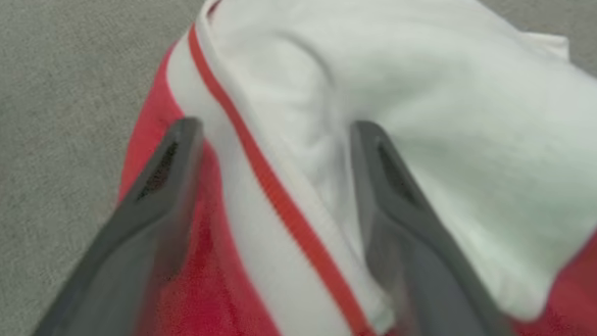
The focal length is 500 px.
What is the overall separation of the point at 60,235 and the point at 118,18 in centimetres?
13.4

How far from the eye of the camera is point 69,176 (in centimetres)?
19.8

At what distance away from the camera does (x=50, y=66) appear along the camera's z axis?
24.2 cm

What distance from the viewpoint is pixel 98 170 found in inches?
7.78

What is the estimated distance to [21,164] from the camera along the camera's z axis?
206mm

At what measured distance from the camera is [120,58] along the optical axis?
9.41 inches

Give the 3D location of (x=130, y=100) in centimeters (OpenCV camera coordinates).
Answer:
(-7.6, -3.0, 22.0)

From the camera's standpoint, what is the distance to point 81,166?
0.656ft

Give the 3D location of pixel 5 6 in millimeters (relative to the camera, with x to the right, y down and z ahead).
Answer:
(-177, -97, 283)

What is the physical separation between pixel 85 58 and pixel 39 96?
29mm

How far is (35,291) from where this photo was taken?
170 mm

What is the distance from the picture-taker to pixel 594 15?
24.6 centimetres

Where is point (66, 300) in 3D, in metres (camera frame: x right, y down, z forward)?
(-0.032, 0.018, 0.069)

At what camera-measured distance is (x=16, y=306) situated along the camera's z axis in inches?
6.60

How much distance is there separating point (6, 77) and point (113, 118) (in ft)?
0.253

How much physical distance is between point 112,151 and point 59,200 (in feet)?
0.090
